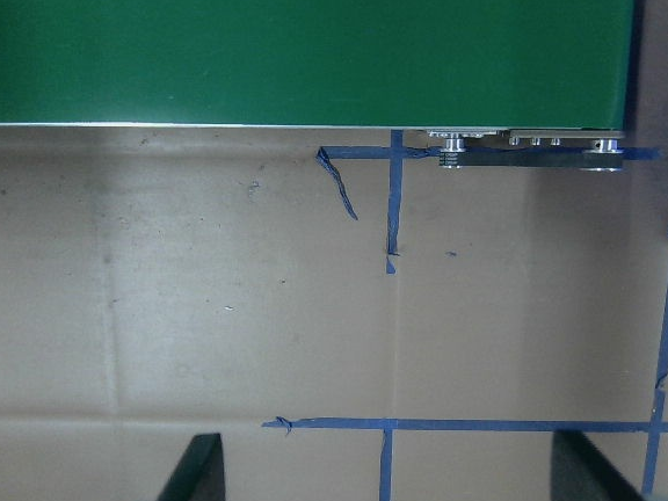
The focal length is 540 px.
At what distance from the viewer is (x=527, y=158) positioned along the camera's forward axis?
0.373m

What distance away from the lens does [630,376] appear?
1.521 ft

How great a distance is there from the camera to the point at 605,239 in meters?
0.443

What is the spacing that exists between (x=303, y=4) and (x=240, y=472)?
401mm

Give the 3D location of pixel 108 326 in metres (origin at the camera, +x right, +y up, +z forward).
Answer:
(-0.198, -0.067, 0.477)

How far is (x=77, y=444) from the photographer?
1.641 feet

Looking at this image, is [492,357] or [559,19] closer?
[559,19]

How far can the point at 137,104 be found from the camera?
0.372 m

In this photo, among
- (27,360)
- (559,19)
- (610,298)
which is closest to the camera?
(559,19)

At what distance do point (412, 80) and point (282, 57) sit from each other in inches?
3.52

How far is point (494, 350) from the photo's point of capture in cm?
46.5

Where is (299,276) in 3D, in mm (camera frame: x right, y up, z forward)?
(-29, -22, 461)

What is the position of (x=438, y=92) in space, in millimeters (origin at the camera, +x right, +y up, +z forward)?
(71, 107, 361)

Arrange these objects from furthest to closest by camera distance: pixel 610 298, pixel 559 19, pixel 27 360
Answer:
1. pixel 27 360
2. pixel 610 298
3. pixel 559 19

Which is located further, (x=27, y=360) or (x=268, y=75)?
(x=27, y=360)

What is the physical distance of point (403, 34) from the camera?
0.357 metres

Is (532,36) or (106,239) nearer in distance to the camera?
(532,36)

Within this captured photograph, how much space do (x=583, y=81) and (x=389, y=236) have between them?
0.608 feet

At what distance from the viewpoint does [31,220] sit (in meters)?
0.462

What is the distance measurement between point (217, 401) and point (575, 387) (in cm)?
31.9

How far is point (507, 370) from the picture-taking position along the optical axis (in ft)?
1.534

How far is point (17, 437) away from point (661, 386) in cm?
58.4

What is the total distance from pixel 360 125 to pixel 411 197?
0.100 metres
